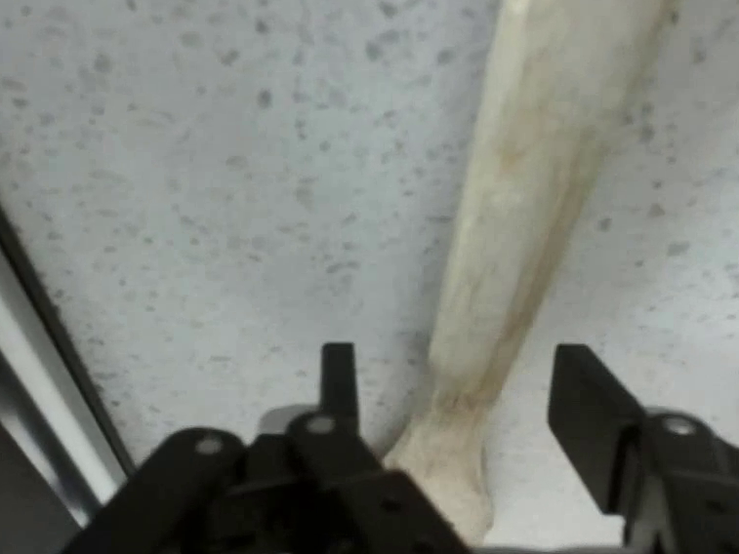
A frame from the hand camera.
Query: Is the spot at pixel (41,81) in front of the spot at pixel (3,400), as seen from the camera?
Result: yes
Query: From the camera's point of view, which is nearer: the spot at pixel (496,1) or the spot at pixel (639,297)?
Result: spot at pixel (496,1)
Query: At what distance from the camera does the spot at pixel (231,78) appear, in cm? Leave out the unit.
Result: 11.8
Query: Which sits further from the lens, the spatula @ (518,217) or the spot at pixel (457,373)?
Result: spot at pixel (457,373)
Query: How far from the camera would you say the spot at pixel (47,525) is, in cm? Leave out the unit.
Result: 18.8
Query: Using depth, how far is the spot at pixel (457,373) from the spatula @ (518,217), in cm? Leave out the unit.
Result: 5.3
